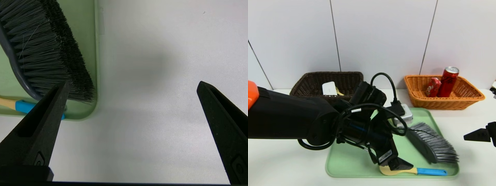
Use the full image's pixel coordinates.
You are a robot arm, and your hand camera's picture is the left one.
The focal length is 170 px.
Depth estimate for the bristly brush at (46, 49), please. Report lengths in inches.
6.7
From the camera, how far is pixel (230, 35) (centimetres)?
19.2
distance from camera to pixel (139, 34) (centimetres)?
20.6
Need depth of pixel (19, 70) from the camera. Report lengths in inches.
7.1
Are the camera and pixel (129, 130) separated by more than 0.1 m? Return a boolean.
true
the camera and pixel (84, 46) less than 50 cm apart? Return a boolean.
true
